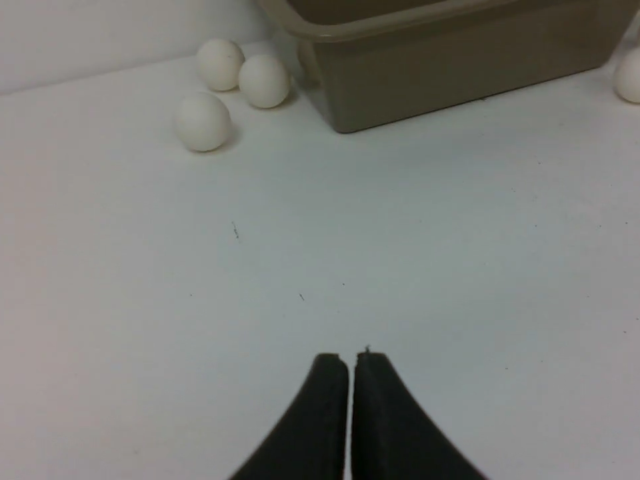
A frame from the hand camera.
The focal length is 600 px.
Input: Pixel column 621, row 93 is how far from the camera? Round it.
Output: 46 centimeters
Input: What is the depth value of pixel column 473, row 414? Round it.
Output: 26 centimeters
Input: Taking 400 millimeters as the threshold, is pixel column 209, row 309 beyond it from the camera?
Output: No
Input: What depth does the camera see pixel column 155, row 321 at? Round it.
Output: 30 centimeters
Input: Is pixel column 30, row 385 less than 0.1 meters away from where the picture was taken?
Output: No
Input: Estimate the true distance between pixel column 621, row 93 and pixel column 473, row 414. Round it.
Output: 32 centimeters
